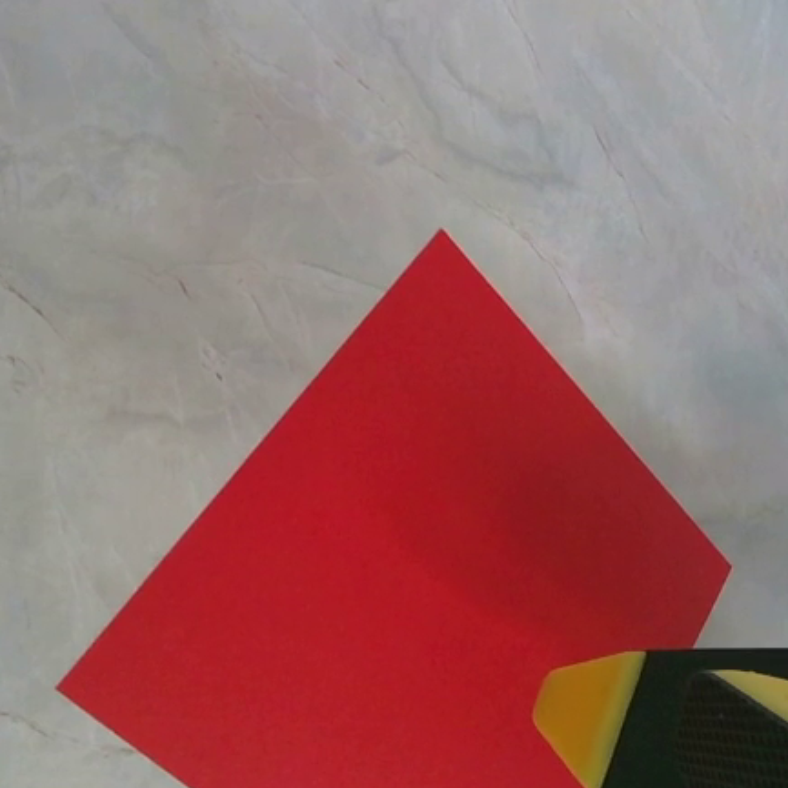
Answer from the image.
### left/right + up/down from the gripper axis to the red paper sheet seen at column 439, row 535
39 mm right, 62 mm down.

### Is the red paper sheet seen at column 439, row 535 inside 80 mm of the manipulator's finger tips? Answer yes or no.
No.

